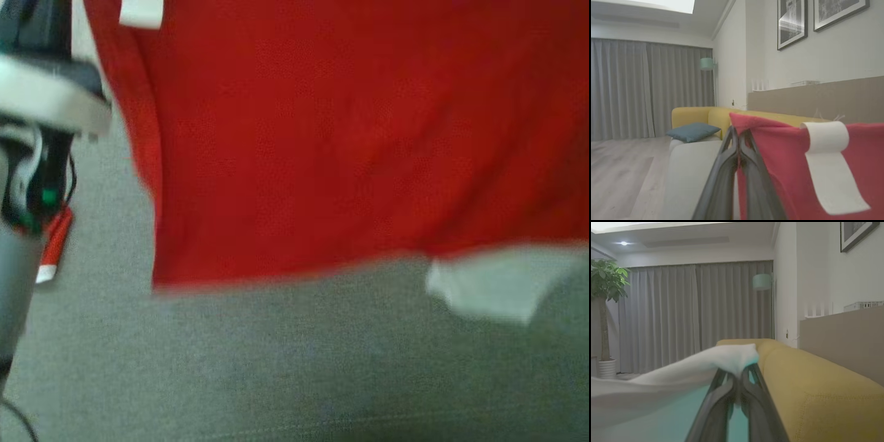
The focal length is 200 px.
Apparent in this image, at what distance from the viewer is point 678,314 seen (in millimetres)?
3942

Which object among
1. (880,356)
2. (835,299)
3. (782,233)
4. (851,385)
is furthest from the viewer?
(782,233)

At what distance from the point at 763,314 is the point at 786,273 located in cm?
147.2

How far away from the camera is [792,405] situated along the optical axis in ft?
1.835

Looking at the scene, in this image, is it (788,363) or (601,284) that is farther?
(601,284)

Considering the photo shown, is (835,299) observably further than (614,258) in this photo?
No

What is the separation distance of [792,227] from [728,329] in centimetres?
224.9

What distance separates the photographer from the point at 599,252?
11.748ft

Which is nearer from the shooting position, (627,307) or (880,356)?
(880,356)

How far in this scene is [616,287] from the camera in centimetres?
325.8

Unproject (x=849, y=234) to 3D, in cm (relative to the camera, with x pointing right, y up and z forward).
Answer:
(74.6, 65.1, 136.3)

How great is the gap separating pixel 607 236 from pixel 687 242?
130.3cm

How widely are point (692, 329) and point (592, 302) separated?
170.5 cm

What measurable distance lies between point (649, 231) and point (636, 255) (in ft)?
2.947

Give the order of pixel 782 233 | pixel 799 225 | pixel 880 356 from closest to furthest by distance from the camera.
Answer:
pixel 880 356 → pixel 799 225 → pixel 782 233

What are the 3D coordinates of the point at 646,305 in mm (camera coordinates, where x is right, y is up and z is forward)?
(-1784, 514, 3985)

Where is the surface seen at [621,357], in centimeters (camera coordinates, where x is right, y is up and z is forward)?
(-233.0, -51.1, 399.3)

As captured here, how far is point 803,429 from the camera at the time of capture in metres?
0.499

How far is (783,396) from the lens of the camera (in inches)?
26.01

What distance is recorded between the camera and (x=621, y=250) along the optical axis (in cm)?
392.6

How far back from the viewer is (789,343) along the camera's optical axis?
7.103ft

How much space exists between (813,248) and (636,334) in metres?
3.536

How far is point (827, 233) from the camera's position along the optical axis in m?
1.821
